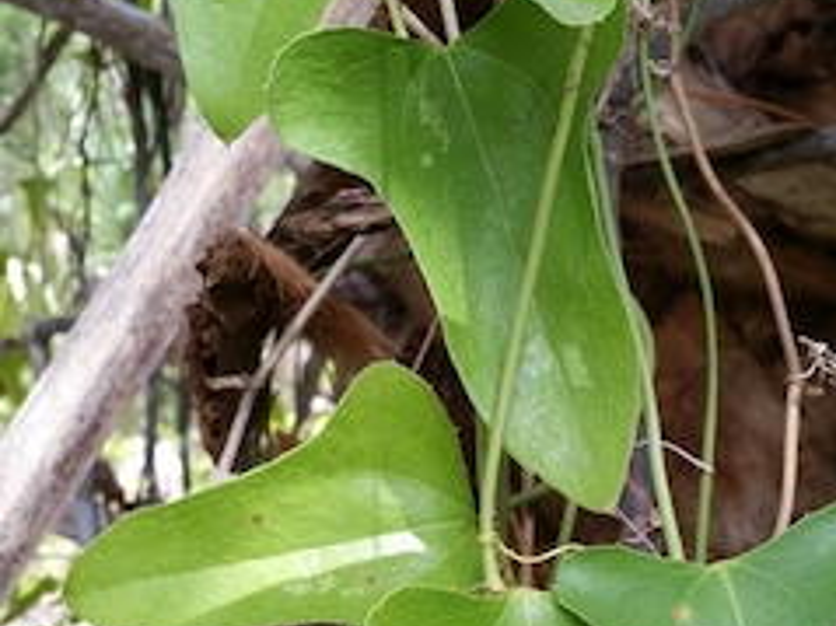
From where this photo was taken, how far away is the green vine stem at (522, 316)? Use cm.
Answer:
Looks like 34 cm.
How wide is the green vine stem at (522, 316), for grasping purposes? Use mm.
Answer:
Best guess: 2 mm.
